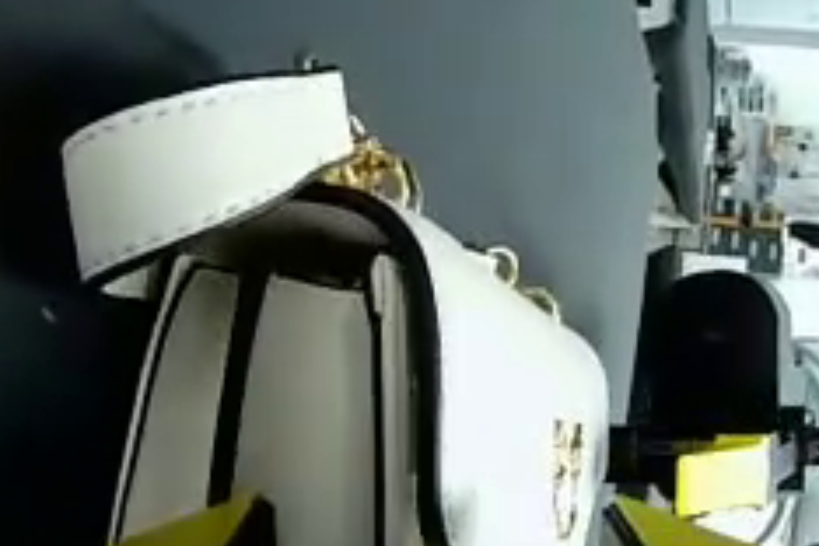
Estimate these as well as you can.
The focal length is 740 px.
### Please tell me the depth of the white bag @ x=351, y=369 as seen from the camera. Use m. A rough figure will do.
0.11 meters

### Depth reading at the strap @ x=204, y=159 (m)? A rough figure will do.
0.09 meters

